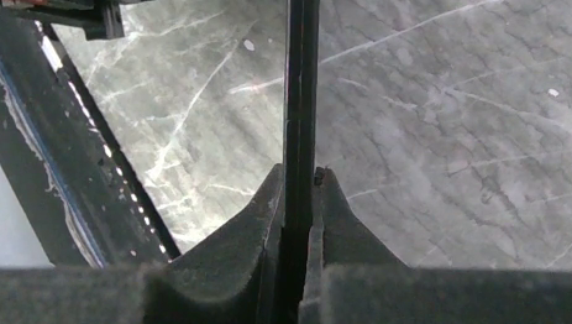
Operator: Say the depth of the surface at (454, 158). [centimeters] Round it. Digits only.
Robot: 26
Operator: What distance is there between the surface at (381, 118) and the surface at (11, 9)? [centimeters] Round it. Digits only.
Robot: 18
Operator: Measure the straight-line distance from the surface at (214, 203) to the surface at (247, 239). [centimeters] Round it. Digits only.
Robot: 26
